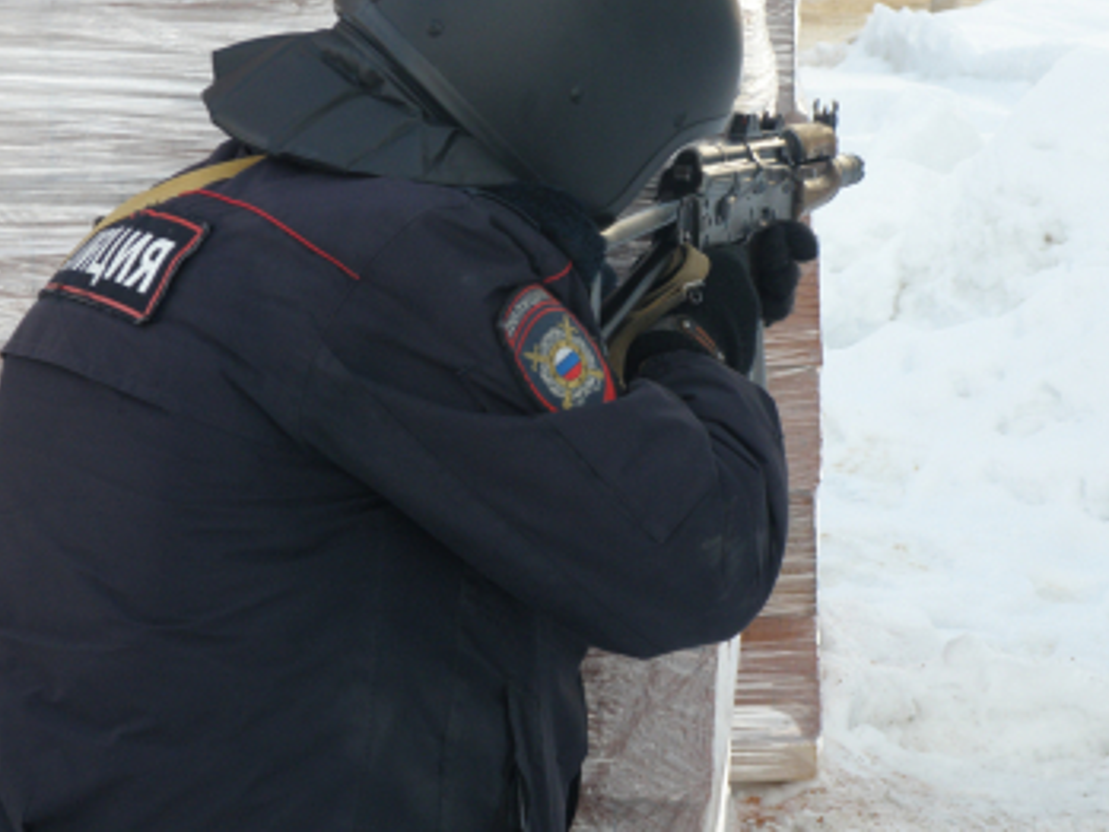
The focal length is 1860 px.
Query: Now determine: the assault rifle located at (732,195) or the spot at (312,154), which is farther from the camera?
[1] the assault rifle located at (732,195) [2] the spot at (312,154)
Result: 1
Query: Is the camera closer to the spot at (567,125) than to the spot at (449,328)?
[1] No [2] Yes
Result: 1
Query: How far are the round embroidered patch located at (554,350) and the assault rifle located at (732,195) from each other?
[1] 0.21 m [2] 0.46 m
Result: 2
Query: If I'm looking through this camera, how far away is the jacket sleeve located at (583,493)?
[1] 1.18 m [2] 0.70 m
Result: 1
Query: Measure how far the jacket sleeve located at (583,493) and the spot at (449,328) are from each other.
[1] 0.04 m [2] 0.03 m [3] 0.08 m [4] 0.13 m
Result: 4
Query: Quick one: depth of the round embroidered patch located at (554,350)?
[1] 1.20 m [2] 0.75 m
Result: 1
